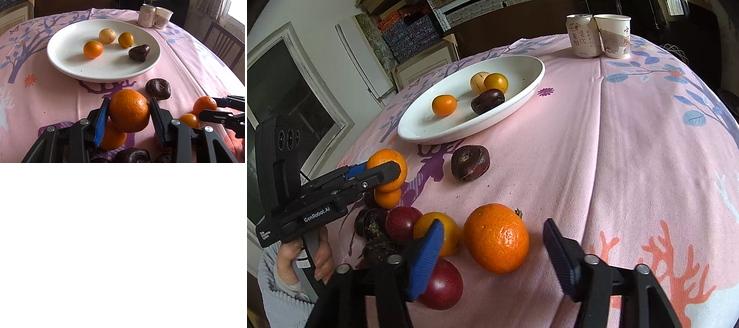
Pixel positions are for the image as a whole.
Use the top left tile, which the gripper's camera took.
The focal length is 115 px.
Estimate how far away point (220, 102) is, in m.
0.164
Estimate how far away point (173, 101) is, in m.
0.189
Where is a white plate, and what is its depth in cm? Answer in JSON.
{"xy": [103, 72], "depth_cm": 19.9}
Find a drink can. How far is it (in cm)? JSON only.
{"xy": [146, 15], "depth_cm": 39.0}
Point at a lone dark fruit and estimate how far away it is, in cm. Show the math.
Position in the image: (158, 88)
Edges: (145, 91), (170, 87)
Apparent size = sqrt((170 - 145)**2 + (91 - 87)**2) = 25 px
Actual size ~ 4.2 cm
Distance = focal length * actual size / apparent size = 115 * 4.2 / 25 = 19.3 cm
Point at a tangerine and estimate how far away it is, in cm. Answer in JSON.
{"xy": [128, 110], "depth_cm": 9.4}
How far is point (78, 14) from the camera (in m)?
0.411
